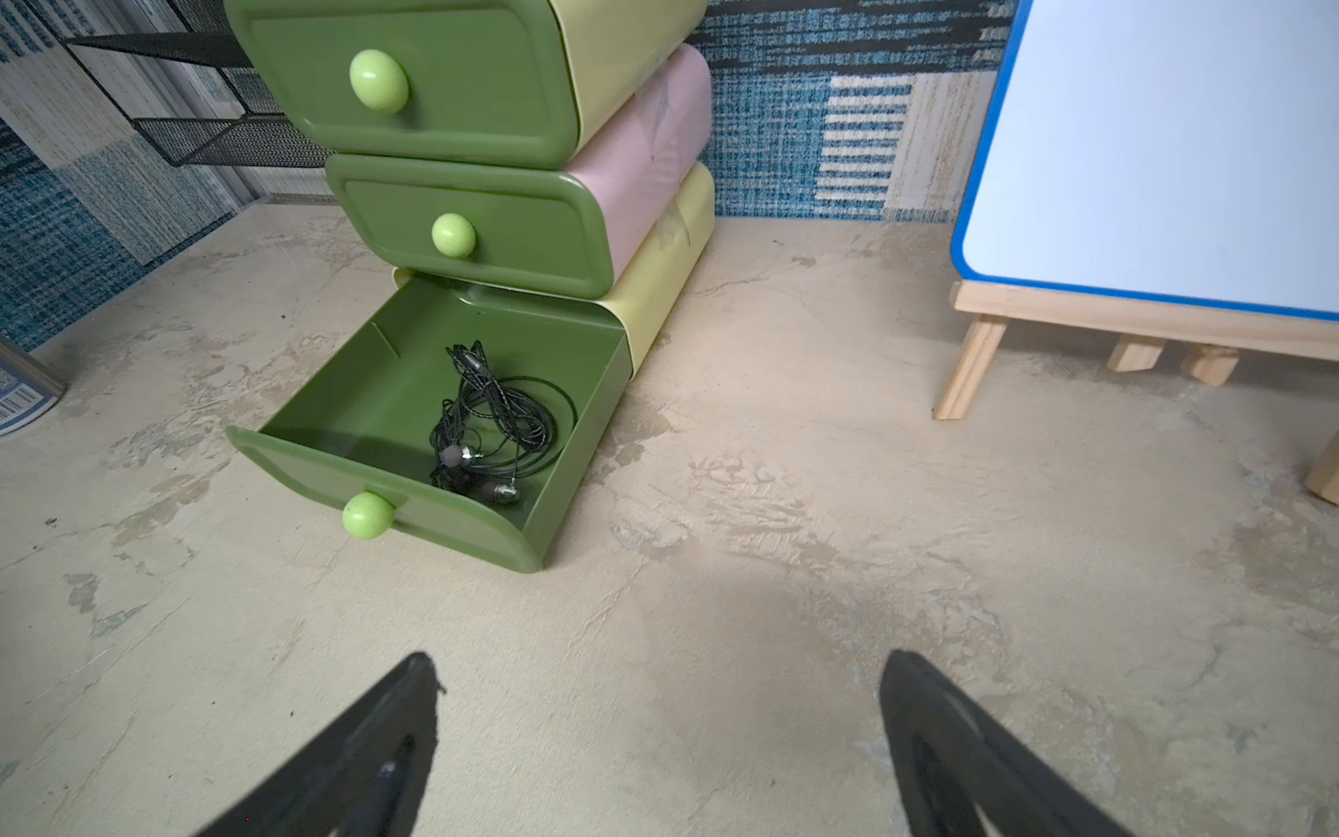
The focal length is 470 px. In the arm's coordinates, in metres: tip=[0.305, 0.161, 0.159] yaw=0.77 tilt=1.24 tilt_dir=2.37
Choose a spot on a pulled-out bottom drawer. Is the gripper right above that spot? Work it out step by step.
Pulled-out bottom drawer: pixel (349, 406)
Spot straight below the gripper: (697, 803)
Error right in the image ≈ -0.244 m
Error up in the image ≈ 0.215 m
Image right, in the arm's axes = (cos(yaw), sin(yaw)) = (cos(0.77), sin(0.77)) = (0.718, 0.696)
Image up, in the arm's axes = (-sin(yaw), cos(yaw)) = (-0.696, 0.718)
Move = error right · image right + error up · image up = -0.244 · (0.718, 0.696) + 0.215 · (-0.696, 0.718) = (-0.325, -0.015) m
Goal = tip + move = (0.305, 0.161) + (-0.325, -0.015) = (-0.020, 0.146) m
Distance to move = √((-0.325)² + (-0.015)²) = 0.325 m
Lined up (within 0.02 m)? 0.325 ≥ 0.02, so no
